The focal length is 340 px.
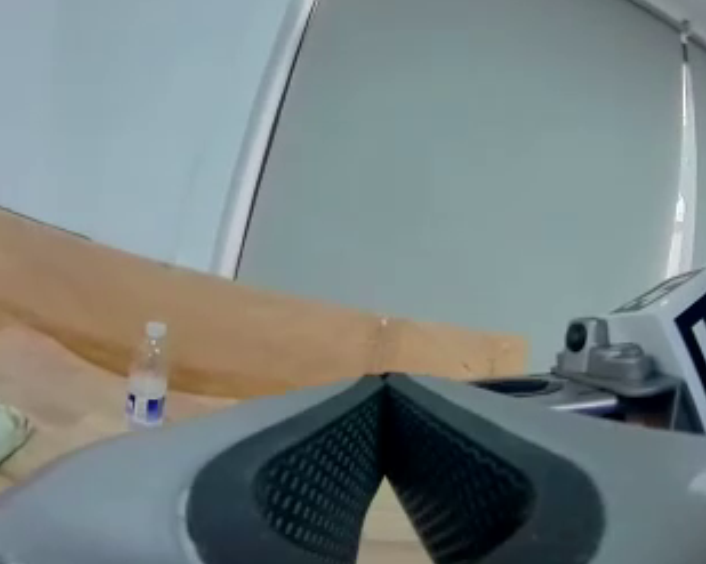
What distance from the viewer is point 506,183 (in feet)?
3.514

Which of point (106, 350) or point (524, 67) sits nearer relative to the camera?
point (106, 350)

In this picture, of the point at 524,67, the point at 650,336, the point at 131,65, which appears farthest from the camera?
the point at 524,67

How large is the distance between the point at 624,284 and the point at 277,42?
153.2 centimetres

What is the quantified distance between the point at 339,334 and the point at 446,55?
0.995m

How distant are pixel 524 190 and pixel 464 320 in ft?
1.640

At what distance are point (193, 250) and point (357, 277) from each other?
19.03 inches

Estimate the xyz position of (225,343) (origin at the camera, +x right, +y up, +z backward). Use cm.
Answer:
(-31.1, -15.5, -84.1)

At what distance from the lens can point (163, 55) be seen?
798 mm

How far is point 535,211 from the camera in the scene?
3.570ft

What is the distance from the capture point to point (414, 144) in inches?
40.93

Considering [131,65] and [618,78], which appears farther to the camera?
[618,78]

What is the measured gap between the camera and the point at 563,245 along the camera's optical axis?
3.639 ft

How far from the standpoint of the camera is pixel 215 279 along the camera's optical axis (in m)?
0.829

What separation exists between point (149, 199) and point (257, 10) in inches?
24.32

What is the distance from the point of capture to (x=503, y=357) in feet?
2.970

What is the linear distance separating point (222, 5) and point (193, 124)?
384mm

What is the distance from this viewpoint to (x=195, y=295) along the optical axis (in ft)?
2.714

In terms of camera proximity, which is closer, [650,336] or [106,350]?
[650,336]

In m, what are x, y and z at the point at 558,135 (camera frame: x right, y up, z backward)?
(0.765, 0.523, -1.060)

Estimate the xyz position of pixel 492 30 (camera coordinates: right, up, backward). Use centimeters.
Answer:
(51.4, 93.1, -99.9)

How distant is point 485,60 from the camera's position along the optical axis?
1.013m

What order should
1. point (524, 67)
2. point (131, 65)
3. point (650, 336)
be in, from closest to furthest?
point (650, 336) < point (131, 65) < point (524, 67)
